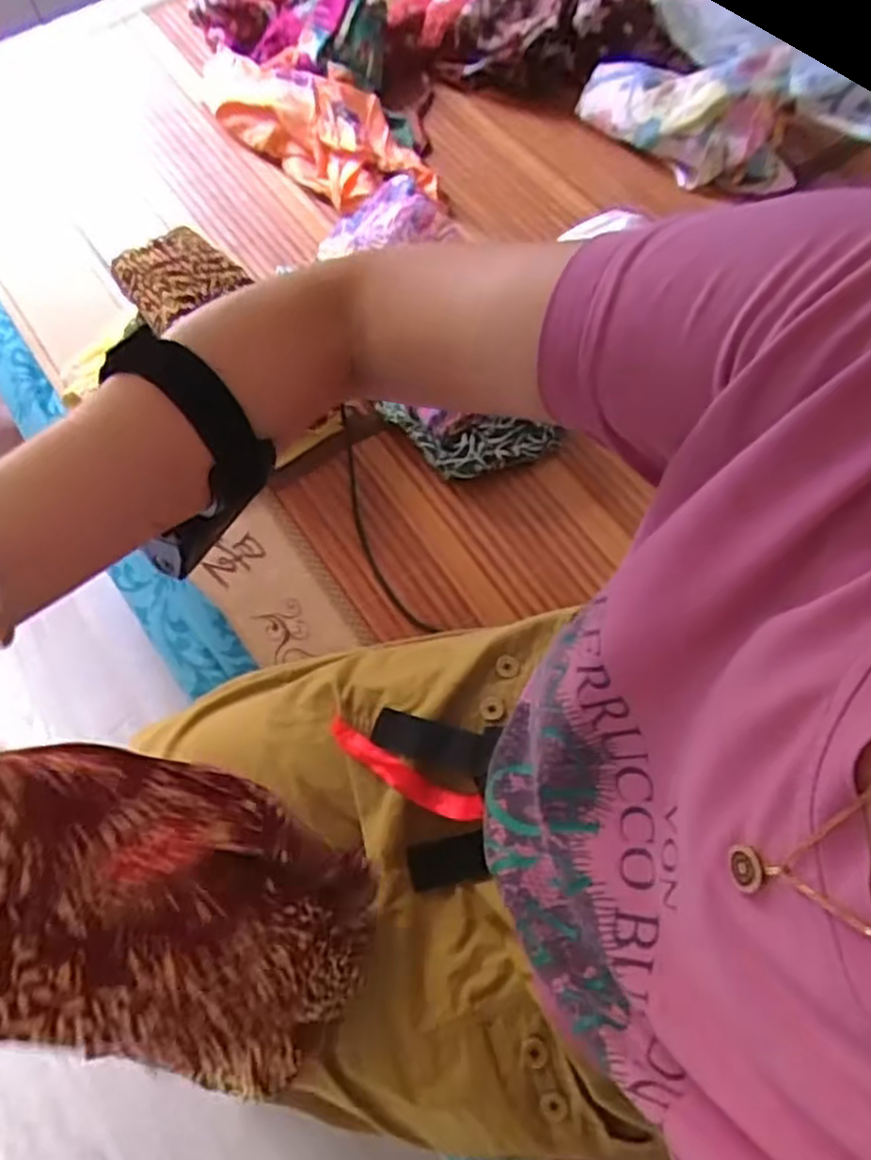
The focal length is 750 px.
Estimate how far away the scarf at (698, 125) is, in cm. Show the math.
Edges: (576, 114), (789, 103)
Physical size ~ 27.0 cm
Apparent size = sqrt((789 - 576)**2 + (114 - 103)**2) = 213 px
Depth = focal length * physical size / apparent size = 750 * 27.0 / 213 = 95.1 cm
